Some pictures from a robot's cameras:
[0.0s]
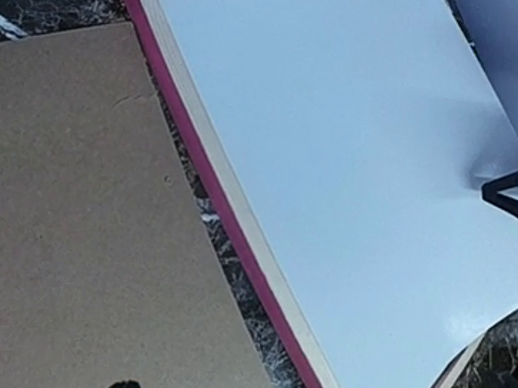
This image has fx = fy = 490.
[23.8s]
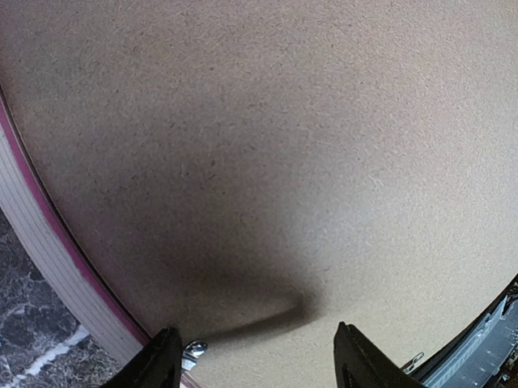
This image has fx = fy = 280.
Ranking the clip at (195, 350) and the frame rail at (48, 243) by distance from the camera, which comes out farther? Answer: the clip
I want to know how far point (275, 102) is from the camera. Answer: about 3.4 in
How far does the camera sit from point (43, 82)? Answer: about 2.6 in
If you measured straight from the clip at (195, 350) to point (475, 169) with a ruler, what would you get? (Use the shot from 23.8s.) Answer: about 6.6 in
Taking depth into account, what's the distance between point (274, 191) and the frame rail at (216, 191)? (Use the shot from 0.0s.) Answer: about 2.1 in
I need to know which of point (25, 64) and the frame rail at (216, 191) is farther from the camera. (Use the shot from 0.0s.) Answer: the frame rail at (216, 191)
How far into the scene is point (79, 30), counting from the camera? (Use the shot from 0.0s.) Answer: about 11.2 in
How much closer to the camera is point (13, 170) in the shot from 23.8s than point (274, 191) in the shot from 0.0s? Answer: 11.4 in
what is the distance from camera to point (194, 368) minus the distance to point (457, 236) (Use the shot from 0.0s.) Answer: about -5.1 in
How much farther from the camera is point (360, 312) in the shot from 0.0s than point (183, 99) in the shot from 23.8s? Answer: 11.7 in
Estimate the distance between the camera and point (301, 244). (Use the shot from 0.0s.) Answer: about 14.2 in
